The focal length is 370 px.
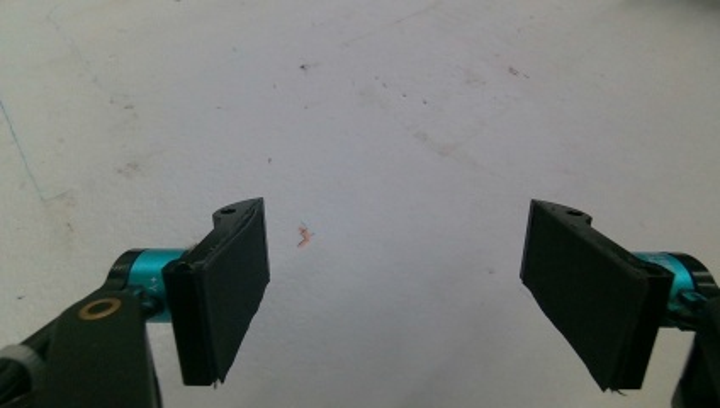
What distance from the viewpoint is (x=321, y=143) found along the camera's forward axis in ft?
0.713

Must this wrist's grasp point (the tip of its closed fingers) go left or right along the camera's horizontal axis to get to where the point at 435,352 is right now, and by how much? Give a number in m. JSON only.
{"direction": "right", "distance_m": 0.020}

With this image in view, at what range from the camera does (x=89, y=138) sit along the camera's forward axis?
8.52 inches

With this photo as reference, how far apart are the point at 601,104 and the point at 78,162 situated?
326 mm

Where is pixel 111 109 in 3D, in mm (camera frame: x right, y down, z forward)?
(-158, -60, 233)

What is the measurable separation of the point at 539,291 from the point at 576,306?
0.014 meters

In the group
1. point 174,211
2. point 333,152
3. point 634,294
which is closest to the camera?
point 634,294

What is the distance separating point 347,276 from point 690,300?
0.119 m

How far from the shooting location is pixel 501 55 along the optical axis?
285 mm

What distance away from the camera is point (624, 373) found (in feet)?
0.229

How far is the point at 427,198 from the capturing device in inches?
7.62

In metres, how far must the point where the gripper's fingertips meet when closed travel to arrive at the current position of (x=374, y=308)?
0.057

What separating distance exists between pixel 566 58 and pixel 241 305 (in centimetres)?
30.8

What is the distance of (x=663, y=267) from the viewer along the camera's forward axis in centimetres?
6.9

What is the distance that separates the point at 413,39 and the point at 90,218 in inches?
9.96

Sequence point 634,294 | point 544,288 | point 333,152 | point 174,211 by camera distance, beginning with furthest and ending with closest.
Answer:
point 333,152, point 174,211, point 544,288, point 634,294

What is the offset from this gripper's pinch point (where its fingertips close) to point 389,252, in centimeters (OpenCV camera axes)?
(0.4, 1.5, 6.0)

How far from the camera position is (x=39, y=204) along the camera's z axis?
7.30 inches

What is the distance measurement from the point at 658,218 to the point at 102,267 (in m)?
0.272

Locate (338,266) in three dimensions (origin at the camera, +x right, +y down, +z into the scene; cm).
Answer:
(-1.0, 2.8, 16.8)

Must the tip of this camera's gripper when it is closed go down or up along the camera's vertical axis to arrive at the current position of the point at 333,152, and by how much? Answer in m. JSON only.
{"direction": "up", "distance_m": 0.038}

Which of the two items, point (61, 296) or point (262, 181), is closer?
point (61, 296)

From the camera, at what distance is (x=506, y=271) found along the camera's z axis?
0.168 meters

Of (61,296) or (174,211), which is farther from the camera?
(174,211)

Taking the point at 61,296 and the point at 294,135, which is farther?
the point at 294,135

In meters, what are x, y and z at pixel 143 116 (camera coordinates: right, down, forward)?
(-0.136, -0.055, 0.229)

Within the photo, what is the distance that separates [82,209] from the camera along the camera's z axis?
184mm
